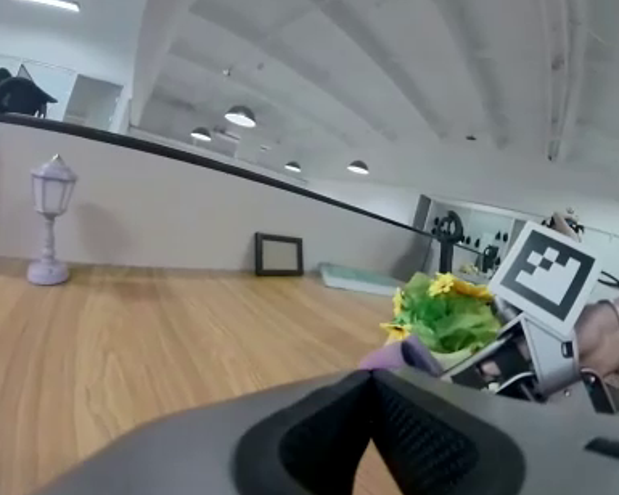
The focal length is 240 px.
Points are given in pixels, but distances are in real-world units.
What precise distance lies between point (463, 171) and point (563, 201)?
2.27m

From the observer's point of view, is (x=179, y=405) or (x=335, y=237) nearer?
(x=179, y=405)

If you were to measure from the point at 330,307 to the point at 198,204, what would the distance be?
0.37 m

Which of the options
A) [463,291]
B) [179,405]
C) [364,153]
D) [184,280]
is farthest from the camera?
[364,153]

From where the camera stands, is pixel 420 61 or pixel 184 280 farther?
pixel 420 61

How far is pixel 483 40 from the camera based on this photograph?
6.201 feet

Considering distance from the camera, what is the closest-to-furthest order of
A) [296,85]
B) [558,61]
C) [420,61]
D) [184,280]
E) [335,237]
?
[184,280], [335,237], [558,61], [420,61], [296,85]

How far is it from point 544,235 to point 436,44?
3777 millimetres

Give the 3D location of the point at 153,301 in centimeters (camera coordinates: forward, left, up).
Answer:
(36.6, 25.1, -8.3)

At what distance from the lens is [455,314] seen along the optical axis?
0.778 feet

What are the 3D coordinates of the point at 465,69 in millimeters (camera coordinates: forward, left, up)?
(2481, -2050, 2576)

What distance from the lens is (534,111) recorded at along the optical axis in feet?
8.05

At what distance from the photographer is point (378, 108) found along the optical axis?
4.46 m

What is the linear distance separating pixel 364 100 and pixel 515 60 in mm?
2919

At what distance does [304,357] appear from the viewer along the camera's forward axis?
31.0cm

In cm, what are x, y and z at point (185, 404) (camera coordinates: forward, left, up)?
(19.2, 11.7, -13.8)

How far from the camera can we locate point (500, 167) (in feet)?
13.22

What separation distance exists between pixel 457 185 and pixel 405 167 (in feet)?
4.50

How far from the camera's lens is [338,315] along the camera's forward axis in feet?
1.58

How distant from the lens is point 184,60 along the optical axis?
3.66 m

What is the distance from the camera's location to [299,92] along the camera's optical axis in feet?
14.68

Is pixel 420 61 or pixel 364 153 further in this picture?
pixel 364 153

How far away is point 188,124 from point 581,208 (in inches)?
346.21
